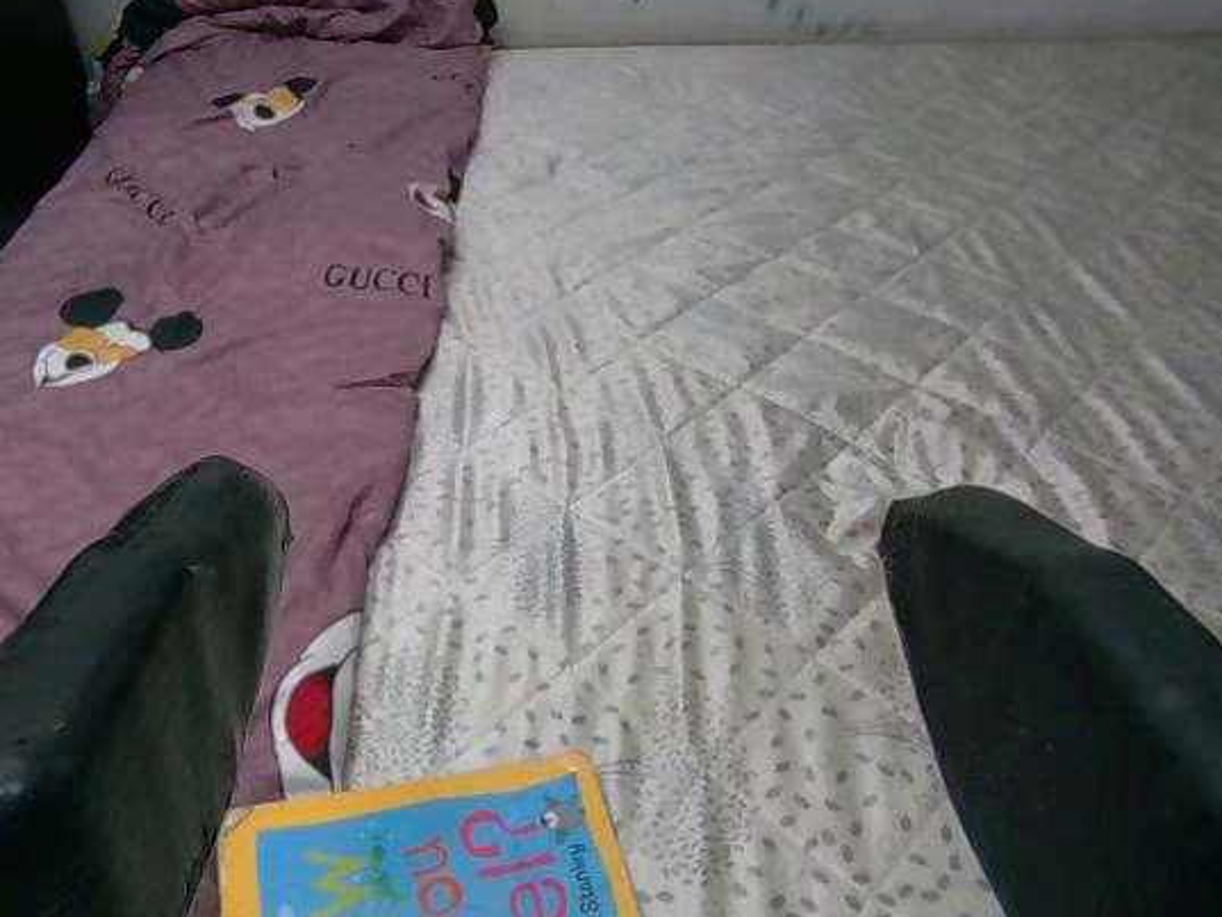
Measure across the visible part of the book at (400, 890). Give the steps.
True size ≈ 19.2 cm
Edges: (221, 890), (631, 890)
Apparent size = 631 - 221 = 410 px
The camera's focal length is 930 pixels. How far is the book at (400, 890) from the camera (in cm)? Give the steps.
Distance from the camera = focal length · true size / apparent size = 930 · 19.2 / 410 = 43.6 cm
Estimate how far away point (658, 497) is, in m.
0.64
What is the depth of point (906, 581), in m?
0.10
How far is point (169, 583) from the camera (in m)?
0.07
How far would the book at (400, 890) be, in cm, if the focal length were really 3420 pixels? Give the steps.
Distance from the camera = focal length · true size / apparent size = 3420 · 19.2 / 410 = 160.2 cm
